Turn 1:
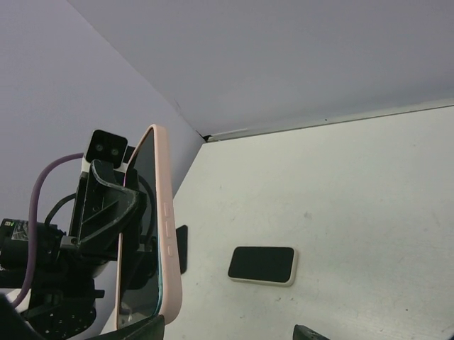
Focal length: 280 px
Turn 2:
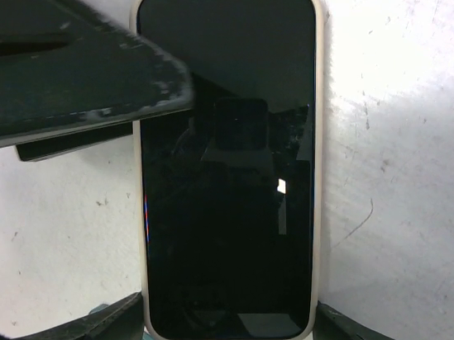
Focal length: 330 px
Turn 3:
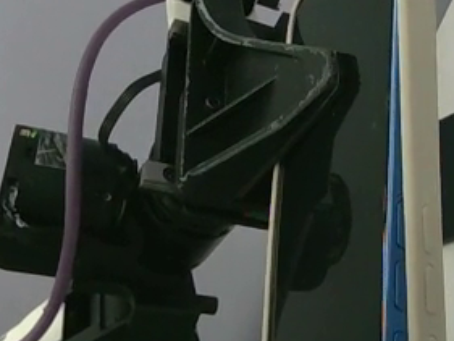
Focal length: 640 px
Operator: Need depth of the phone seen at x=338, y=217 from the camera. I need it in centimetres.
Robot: 16.9 cm.
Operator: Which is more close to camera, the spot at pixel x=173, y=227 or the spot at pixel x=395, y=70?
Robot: The spot at pixel x=395, y=70.
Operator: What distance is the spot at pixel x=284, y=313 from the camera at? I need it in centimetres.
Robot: 19.1 cm.
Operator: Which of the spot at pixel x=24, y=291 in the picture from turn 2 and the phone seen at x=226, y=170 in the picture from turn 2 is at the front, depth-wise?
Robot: The phone seen at x=226, y=170 in the picture from turn 2.
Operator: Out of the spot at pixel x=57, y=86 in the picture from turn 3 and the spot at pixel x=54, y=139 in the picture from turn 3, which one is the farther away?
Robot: The spot at pixel x=57, y=86 in the picture from turn 3.
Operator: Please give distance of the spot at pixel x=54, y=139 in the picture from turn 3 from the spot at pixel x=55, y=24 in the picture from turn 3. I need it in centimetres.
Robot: 38.7 cm.
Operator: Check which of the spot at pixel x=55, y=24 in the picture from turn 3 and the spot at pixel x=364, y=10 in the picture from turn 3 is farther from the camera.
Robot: The spot at pixel x=55, y=24 in the picture from turn 3.
